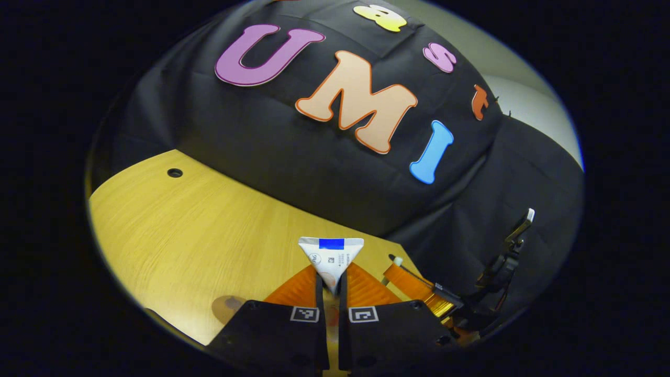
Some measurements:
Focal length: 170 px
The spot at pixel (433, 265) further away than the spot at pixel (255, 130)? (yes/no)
yes
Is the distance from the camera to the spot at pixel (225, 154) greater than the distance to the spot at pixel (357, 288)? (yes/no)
yes
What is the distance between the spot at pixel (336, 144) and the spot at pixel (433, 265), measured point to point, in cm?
roughly 75.3 cm
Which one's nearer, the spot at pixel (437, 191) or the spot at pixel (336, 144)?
The spot at pixel (336, 144) sits closer.
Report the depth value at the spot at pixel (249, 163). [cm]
Looks like 48.3 cm.
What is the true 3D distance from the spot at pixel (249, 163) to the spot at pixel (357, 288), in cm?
I get 51.7 cm.
